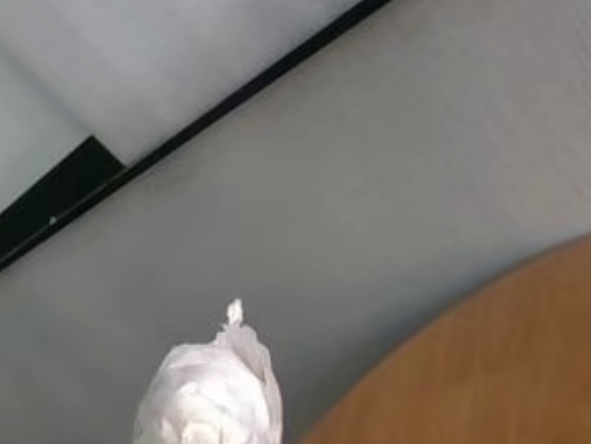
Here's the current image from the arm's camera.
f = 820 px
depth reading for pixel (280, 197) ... 76 cm
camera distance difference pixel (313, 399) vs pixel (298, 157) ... 27 cm
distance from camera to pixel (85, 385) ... 125 cm
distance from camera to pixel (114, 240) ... 92 cm
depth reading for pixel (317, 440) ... 69 cm
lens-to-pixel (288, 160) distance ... 73 cm
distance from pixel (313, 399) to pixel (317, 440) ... 30 cm
